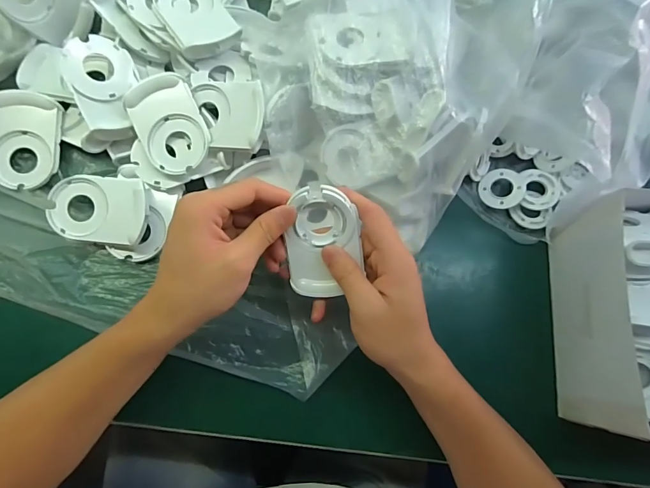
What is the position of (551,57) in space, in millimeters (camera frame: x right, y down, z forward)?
(210, -172, 364)

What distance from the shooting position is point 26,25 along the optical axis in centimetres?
35.5

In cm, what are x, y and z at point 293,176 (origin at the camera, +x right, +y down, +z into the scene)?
(-2.9, -6.1, 35.9)

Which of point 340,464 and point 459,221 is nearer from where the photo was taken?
point 459,221

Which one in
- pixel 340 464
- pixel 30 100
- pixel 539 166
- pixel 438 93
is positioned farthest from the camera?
pixel 340 464

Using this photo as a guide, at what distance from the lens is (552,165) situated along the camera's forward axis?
0.411 m

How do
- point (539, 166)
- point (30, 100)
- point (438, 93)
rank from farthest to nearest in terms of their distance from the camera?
point (539, 166)
point (30, 100)
point (438, 93)

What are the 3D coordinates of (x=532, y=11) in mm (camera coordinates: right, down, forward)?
(186, -208, 352)

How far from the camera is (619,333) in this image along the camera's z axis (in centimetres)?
31.3

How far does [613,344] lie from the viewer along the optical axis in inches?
12.53

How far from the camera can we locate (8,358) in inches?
12.36

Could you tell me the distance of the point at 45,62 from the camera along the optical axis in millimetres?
365

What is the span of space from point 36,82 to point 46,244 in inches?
6.12

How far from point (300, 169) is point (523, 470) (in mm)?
301

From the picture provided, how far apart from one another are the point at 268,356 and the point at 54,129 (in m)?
0.277

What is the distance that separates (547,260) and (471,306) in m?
0.101

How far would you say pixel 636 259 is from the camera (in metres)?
0.315

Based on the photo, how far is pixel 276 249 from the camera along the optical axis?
0.296 metres

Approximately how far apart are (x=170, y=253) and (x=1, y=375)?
0.196 meters

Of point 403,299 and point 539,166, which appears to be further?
point 539,166

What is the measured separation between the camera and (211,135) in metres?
0.341

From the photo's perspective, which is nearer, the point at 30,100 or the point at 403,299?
the point at 403,299

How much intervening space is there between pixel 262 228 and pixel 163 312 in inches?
3.30
